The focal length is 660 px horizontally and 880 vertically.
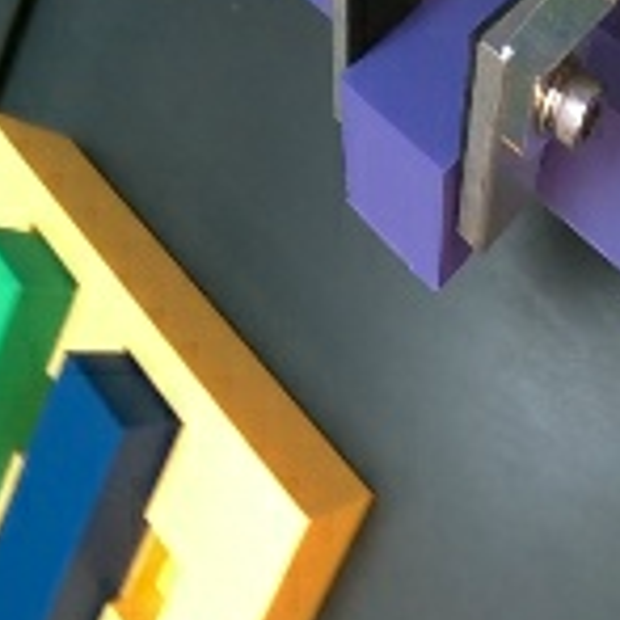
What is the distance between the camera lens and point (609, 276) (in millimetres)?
230

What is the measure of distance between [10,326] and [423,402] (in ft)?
0.55

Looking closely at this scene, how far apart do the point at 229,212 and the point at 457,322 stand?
0.12 metres

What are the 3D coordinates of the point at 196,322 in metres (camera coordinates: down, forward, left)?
(0.004, 0.297, 0.049)

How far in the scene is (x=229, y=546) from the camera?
0.811ft

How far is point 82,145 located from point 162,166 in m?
0.06

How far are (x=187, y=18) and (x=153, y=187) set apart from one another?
0.07 m

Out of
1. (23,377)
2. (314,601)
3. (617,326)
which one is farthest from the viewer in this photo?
(23,377)

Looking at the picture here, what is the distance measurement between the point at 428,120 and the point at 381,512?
0.16 meters

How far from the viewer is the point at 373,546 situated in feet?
0.91

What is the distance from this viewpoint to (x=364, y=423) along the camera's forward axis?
0.28 m

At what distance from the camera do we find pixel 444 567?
0.26m

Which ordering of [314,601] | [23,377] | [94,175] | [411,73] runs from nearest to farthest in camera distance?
[411,73]
[314,601]
[23,377]
[94,175]

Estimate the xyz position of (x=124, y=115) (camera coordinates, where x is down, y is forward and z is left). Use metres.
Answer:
(-0.078, 0.364, 0.098)

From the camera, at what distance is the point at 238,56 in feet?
1.07

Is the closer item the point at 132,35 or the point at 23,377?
the point at 23,377

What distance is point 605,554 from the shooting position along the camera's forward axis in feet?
0.75

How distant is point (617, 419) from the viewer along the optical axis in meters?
0.23

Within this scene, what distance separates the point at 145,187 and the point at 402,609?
0.669 ft

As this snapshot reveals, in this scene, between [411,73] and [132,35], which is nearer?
[411,73]

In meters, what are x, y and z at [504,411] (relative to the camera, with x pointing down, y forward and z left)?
(0.029, 0.249, -0.075)

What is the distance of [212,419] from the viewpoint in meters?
0.25

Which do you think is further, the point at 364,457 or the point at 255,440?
the point at 364,457
